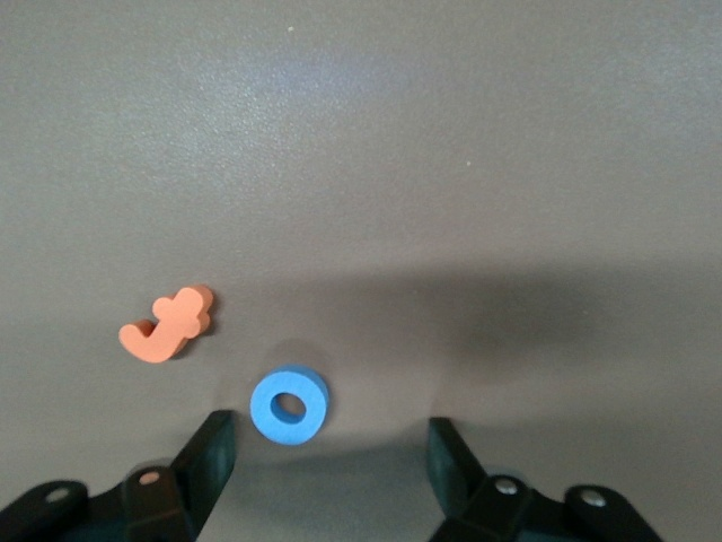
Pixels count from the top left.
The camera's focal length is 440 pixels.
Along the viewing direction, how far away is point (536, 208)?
Approx. 5.3 inches.
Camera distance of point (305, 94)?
Approx. 5.3 inches.
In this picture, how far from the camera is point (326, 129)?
Approx. 5.3 inches.
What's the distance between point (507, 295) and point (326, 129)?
Approx. 3.0 inches.
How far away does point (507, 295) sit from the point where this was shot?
Approx. 5.5 inches.
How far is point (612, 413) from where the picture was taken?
Approx. 5.6 inches.
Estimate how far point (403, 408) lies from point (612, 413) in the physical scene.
Approx. 2.7 inches.
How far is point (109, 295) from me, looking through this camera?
Approx. 5.7 inches.
